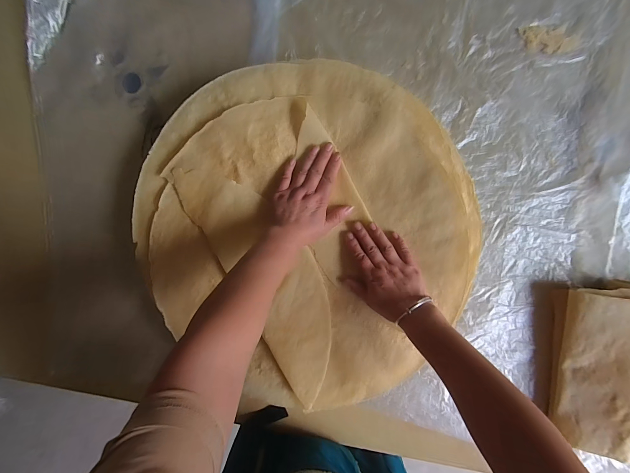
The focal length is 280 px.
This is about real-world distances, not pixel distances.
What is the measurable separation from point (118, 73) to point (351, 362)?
0.680 m

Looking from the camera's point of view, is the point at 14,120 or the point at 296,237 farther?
the point at 14,120

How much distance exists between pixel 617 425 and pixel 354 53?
2.463ft

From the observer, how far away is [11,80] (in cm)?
58.0

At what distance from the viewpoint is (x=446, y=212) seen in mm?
450

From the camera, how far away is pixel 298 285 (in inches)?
18.82

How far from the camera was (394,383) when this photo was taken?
1.554 feet

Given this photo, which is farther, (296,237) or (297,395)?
(297,395)

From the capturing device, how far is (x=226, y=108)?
1.516 ft

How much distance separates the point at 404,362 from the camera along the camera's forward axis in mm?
472

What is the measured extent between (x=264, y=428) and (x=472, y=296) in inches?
18.16

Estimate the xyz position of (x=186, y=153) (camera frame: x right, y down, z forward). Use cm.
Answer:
(-21.2, -13.6, 46.2)

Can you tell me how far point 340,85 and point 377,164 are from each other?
13.9 cm

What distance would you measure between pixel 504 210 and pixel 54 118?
83.6 centimetres

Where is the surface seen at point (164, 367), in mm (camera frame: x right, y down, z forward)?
(-133, 116, 249)

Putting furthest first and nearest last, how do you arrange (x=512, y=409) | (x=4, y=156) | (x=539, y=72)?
1. (x=4, y=156)
2. (x=539, y=72)
3. (x=512, y=409)

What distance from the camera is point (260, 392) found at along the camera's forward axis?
49.5 centimetres

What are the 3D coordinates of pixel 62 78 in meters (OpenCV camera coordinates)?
(-0.473, -0.297, 0.526)

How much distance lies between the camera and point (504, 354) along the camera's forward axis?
0.509m

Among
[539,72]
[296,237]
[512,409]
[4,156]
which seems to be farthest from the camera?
[4,156]

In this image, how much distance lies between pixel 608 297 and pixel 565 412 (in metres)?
0.211

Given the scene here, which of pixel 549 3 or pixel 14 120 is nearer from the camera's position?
pixel 549 3

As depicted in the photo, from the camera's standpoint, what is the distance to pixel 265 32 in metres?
0.487
